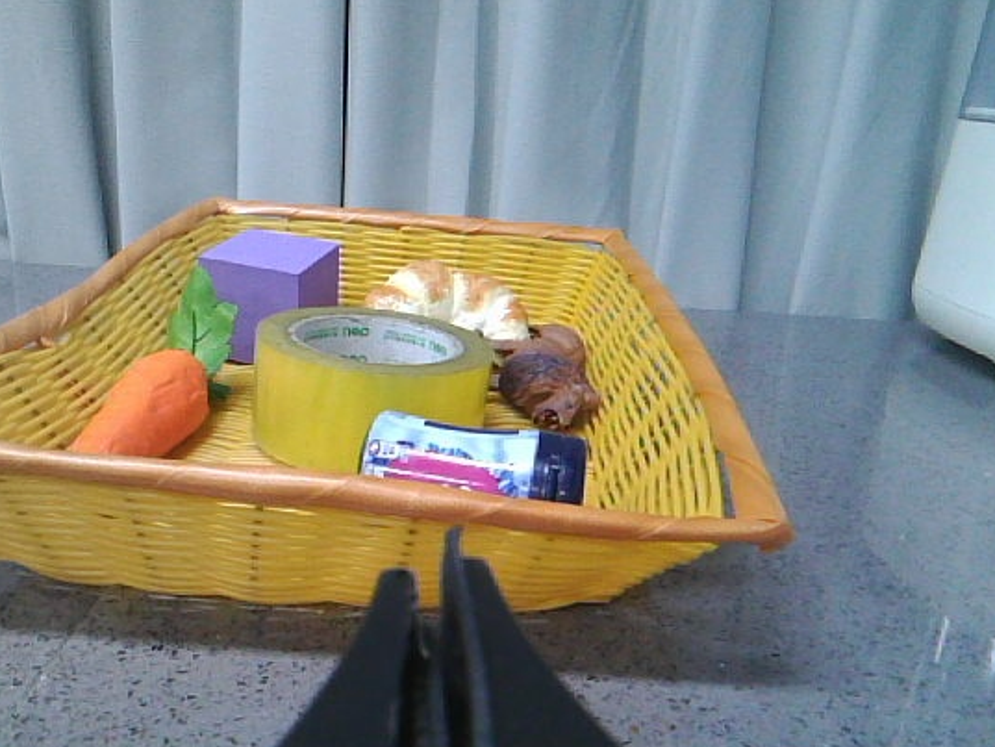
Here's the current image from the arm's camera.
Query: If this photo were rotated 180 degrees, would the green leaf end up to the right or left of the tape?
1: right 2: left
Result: 1
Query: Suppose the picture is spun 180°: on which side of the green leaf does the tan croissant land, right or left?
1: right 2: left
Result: 2
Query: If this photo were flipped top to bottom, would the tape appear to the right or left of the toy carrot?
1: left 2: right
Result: 2
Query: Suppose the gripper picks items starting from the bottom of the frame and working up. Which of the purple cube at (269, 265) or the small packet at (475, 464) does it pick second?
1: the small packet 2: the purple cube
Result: 2
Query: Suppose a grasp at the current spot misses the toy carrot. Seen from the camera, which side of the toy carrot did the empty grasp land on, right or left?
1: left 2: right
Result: 2
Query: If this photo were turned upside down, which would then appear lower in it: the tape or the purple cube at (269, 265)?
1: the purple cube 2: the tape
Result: 1
